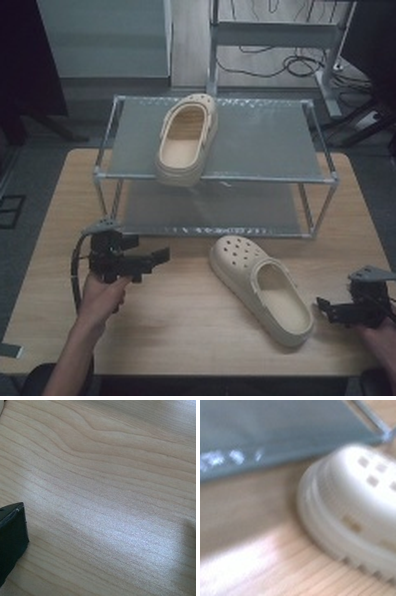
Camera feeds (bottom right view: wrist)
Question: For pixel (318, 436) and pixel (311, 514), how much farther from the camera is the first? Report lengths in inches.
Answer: 4.2 in, approximately.

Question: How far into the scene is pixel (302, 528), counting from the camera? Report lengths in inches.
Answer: Close to 10.5 in.

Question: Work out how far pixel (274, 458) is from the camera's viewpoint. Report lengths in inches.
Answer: Around 12.0 in.

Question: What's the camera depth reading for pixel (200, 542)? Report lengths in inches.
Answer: Estimated at 8.5 in.

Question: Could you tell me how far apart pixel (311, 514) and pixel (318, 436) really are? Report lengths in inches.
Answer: ~5.3 in

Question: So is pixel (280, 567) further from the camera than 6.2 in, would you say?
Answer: Yes.

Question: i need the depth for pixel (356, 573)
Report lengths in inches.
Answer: Estimated at 10.4 in.

